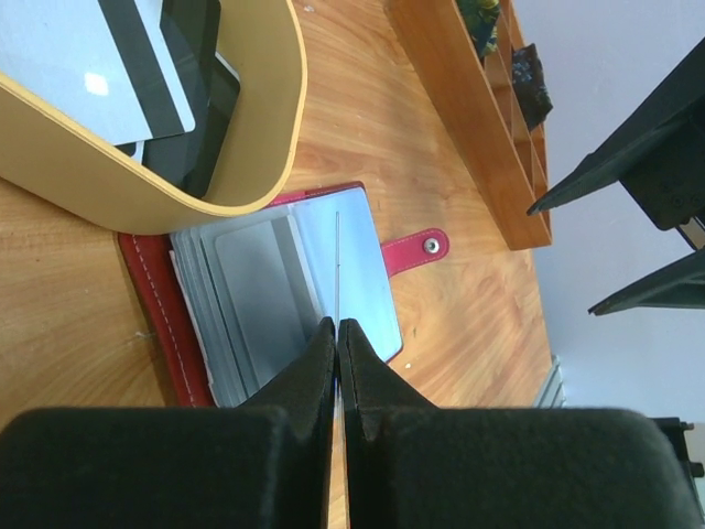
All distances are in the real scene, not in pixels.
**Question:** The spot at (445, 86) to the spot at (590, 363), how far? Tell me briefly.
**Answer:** 21.9 inches

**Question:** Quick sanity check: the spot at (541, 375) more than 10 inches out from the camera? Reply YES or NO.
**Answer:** YES

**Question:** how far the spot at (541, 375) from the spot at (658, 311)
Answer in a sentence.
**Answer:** My estimate is 8.7 inches.

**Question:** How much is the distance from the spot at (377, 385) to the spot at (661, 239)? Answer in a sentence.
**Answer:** It's about 29.4 inches.

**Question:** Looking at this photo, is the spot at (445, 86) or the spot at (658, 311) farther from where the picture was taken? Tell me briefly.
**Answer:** The spot at (658, 311), by depth.

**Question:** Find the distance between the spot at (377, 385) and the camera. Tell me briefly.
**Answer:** Depth: 3.6 inches.

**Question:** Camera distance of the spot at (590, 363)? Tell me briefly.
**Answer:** Maybe 29.9 inches.

